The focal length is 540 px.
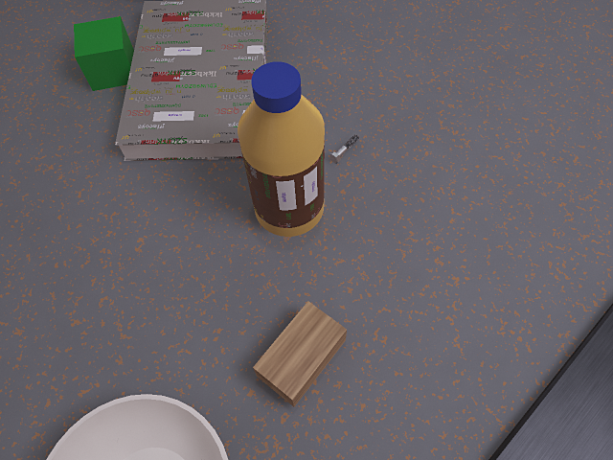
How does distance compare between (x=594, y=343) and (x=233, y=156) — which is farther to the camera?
(x=233, y=156)

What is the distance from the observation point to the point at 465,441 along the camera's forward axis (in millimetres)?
366

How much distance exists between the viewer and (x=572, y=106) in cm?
50.0

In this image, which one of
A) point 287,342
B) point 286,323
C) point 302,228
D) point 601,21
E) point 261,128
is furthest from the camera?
point 601,21

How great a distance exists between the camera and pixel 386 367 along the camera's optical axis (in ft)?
1.28

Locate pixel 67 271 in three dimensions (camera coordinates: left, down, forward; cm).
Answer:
(19.3, 3.4, 43.4)

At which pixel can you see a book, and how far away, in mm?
(192, 79), 496 mm

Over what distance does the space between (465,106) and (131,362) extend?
36.6 centimetres

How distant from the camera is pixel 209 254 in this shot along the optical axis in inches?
17.23

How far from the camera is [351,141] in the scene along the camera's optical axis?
1.572 feet

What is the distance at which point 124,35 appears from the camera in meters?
0.51

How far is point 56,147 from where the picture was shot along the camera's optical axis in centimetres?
49.4

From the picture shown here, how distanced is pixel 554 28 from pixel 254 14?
305 millimetres

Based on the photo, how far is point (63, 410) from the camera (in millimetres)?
382

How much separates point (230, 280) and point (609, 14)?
0.47m

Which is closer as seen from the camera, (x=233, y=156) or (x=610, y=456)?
(x=610, y=456)

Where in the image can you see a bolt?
(343, 149)

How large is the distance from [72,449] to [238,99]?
0.31m

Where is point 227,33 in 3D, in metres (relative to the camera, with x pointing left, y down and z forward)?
(0.077, -0.192, 0.524)
